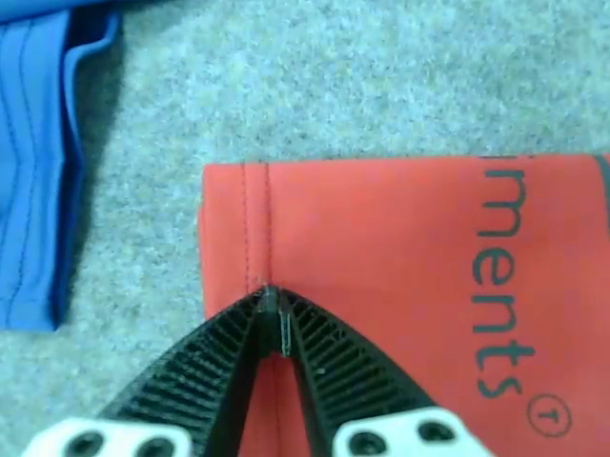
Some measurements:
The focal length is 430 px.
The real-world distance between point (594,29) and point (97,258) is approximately 17.6 centimetres.
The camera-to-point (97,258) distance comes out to 13.1 centimetres.
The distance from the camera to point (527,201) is 12.6 centimetres.
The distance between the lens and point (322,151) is 13.7 centimetres.
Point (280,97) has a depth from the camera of 13.8 centimetres.
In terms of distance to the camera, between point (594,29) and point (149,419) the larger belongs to point (594,29).
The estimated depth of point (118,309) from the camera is 12.9 centimetres.
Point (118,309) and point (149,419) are 5.6 centimetres apart.
